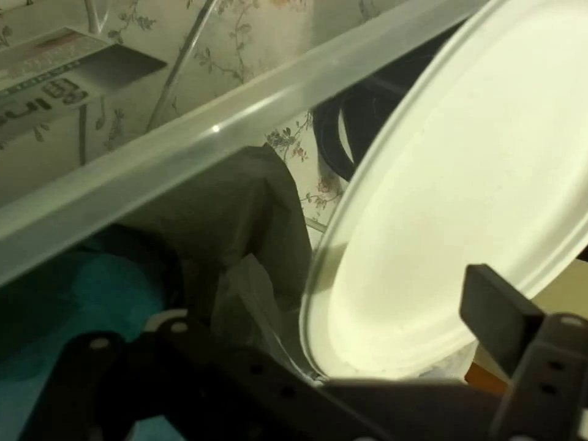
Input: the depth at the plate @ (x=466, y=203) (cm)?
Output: ~24 cm
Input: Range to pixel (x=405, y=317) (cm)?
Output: ~29 cm
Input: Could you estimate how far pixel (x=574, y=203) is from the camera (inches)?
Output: ~12 in
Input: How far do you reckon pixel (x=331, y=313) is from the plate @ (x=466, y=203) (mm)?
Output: ~96 mm
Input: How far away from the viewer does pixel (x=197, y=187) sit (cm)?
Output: ~26 cm
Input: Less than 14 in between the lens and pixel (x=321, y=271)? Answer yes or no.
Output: yes
